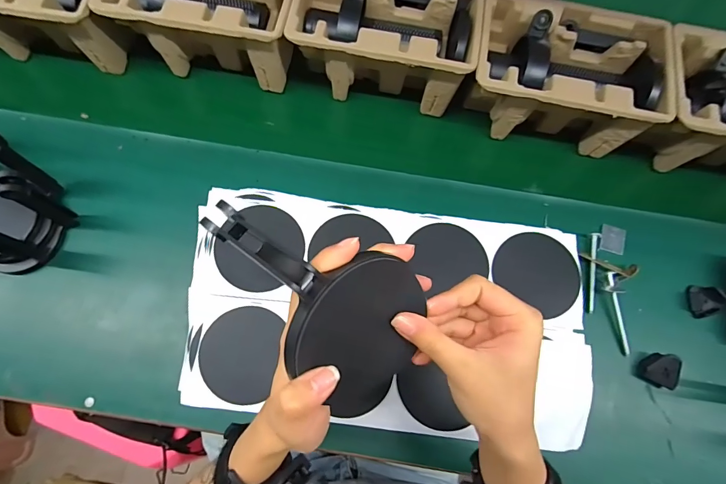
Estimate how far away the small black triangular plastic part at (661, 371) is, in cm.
43.6
